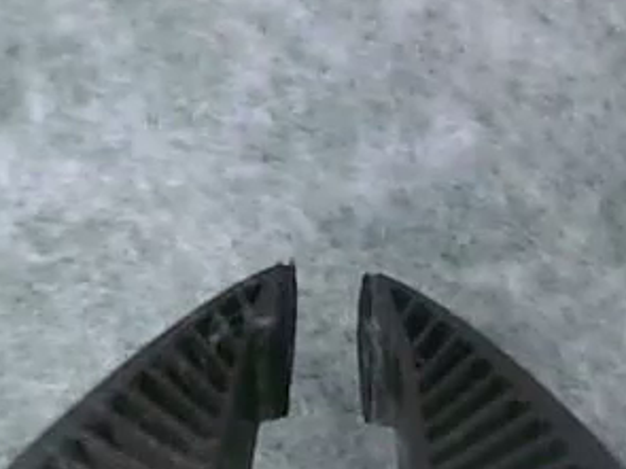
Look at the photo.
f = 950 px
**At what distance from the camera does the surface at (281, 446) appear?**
roughly 14.1 cm

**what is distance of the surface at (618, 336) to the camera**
roughly 14.3 cm

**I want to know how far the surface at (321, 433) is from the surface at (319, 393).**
roughly 0.6 cm

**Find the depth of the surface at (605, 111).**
roughly 14.2 cm

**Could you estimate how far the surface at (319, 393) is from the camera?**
roughly 14.1 cm

